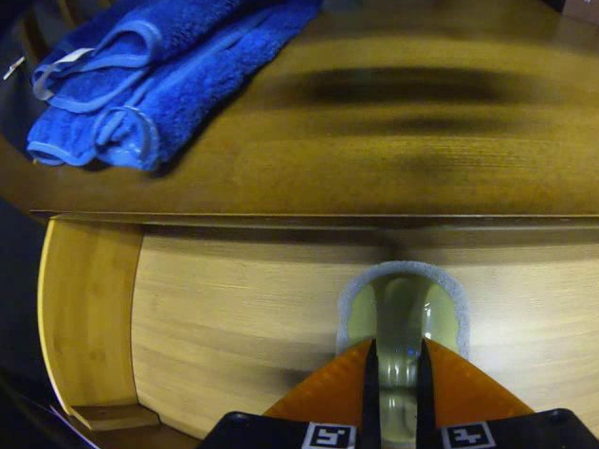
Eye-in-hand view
- pixel column 445, row 386 camera depth: 8.1 centimeters.
- pixel column 318, row 142 distance from viewpoint: 10.5 centimeters.
- camera depth of pixel column 299, row 294: 20.9 centimeters.
